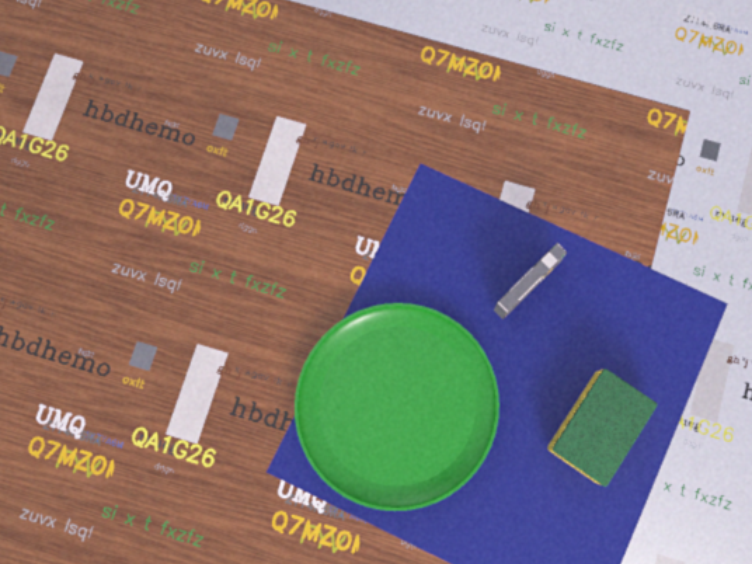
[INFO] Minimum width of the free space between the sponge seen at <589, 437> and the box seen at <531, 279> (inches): 3.7 in
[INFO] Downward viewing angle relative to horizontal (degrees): 80 deg
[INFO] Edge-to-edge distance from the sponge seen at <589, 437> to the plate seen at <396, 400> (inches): 1.9 in
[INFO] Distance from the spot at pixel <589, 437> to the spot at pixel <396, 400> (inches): 6.9 in
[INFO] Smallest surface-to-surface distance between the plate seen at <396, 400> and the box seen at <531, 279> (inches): 1.3 in
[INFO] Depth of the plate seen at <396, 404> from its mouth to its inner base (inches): 0.4 in
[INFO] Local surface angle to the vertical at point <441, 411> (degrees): 90 deg
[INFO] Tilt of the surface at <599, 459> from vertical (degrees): 90 deg
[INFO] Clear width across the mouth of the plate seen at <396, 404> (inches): 7.0 in
